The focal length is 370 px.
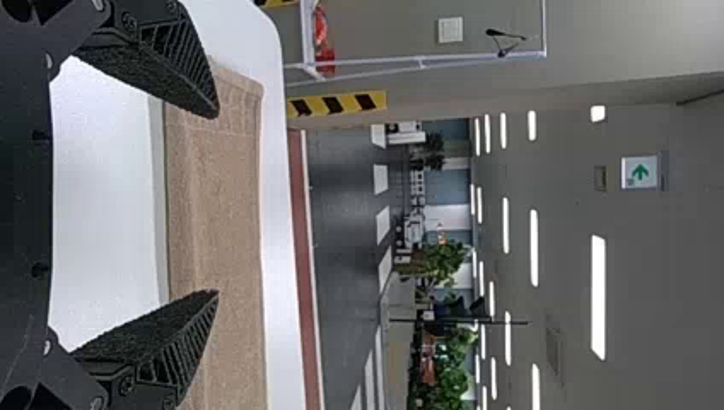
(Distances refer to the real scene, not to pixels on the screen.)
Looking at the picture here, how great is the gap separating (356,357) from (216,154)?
4654 millimetres

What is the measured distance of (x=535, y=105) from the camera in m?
2.351

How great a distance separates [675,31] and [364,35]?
149.9cm

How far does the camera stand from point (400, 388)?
783.6 centimetres

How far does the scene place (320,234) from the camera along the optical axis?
11.180 ft

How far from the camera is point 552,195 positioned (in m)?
5.132

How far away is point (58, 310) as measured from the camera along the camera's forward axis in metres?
0.232

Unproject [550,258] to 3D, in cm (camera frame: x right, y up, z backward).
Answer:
(271.3, -79.9, -529.9)

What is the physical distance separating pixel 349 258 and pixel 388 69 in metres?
2.926

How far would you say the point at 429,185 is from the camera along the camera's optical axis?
366.28 inches

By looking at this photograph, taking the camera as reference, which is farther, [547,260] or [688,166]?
[547,260]

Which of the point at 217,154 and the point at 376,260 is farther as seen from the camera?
the point at 376,260

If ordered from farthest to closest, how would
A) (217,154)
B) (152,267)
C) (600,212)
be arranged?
(600,212) > (217,154) > (152,267)

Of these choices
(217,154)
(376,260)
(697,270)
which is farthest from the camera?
(376,260)

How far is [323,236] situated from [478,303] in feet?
13.810

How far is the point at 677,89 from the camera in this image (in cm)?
201.6

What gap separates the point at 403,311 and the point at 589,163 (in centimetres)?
471.2

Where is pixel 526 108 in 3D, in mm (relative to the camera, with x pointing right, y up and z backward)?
(1086, 627, -2430)

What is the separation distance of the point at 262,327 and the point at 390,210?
810.8cm

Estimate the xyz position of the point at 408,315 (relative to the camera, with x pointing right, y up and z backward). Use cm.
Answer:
(96.5, -231.0, -763.3)

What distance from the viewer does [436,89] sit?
1971mm

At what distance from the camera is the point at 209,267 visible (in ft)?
1.241

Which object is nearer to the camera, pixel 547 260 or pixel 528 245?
pixel 547 260
